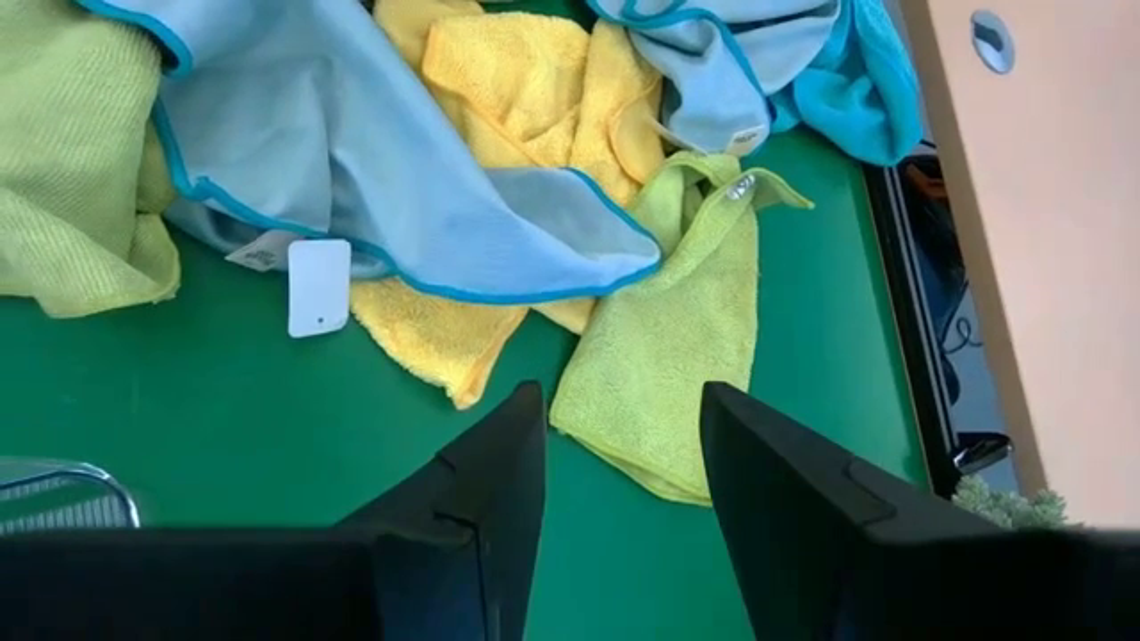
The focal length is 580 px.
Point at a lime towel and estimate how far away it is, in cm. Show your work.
Position in the image: (667, 340)
Edge pixels: (624, 470), (732, 157)
Size in the image = √((732 - 624)² + (470 - 157)²) = 331 px
Real size ≈ 23.2 cm
Depth = focal length · real size / size in the image = 580 · 23.2 / 331 = 40.7 cm
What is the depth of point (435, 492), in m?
0.065
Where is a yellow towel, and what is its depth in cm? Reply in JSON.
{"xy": [544, 88], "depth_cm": 37.7}
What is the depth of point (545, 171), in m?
0.343
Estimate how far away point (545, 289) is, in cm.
29.0
